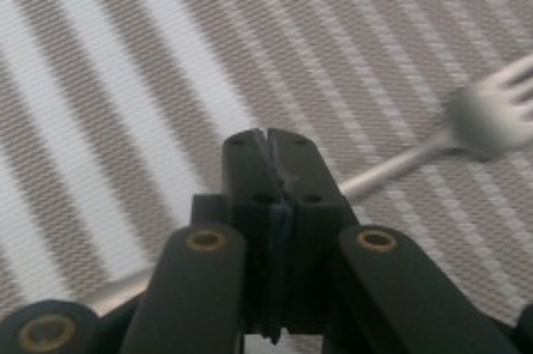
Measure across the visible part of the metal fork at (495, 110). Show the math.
Physical size ≈ 2.3 cm
Edge pixels: (480, 80), (515, 148)
Size in the image = √((515 - 480)² + (148 - 80)²) = 76 px
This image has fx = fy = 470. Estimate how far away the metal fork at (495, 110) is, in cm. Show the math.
Distance = focal length × physical size / size in the image = 470 × 2.3 / 76 = 14.2 cm
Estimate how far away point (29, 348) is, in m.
0.06
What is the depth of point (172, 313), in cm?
6.4
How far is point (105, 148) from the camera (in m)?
0.13
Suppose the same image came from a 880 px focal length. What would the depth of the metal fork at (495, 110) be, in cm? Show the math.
Distance = focal length × physical size / size in the image = 880 × 2.3 / 76 = 26.6 cm
